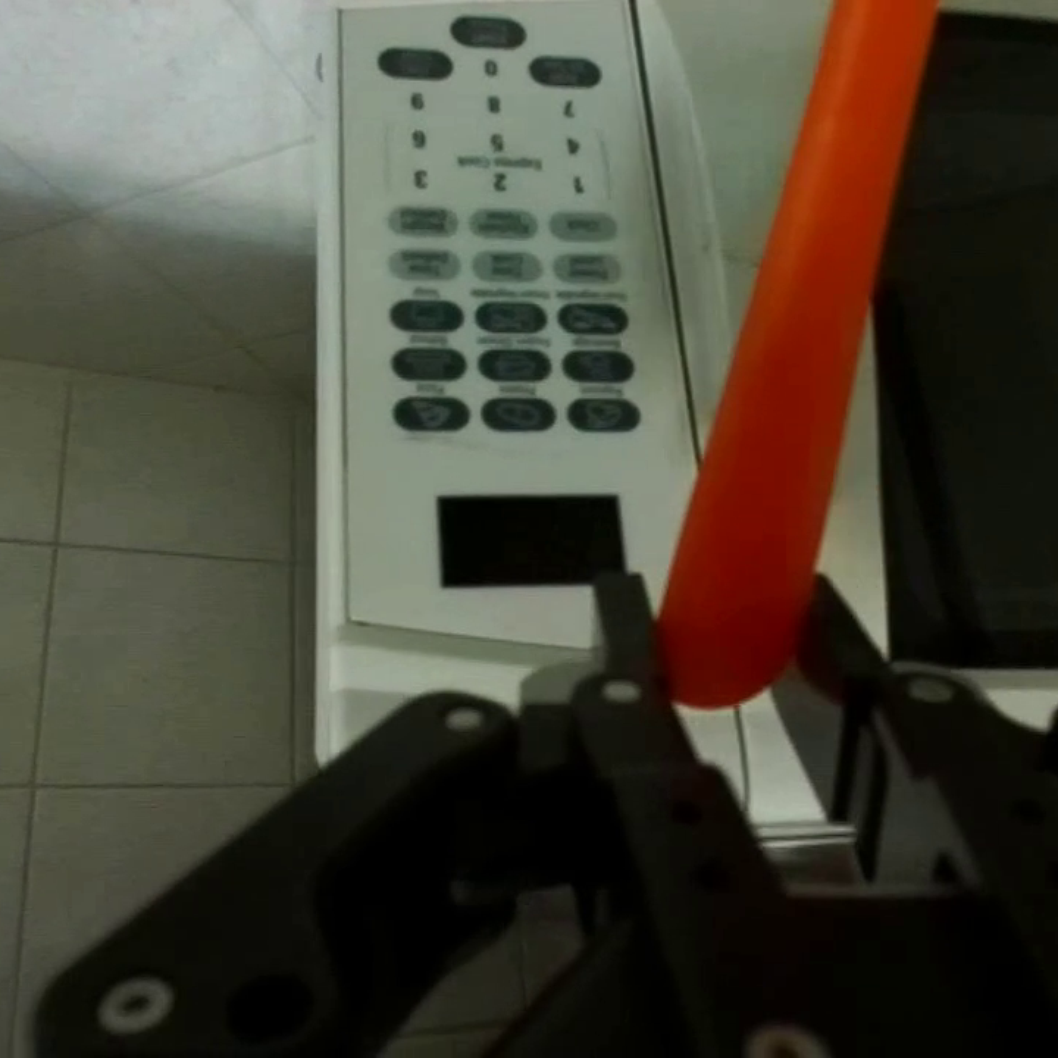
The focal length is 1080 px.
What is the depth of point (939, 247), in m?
0.275
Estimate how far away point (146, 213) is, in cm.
42.7
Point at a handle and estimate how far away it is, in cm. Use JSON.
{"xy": [789, 366], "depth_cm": 15.4}
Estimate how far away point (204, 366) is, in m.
0.536
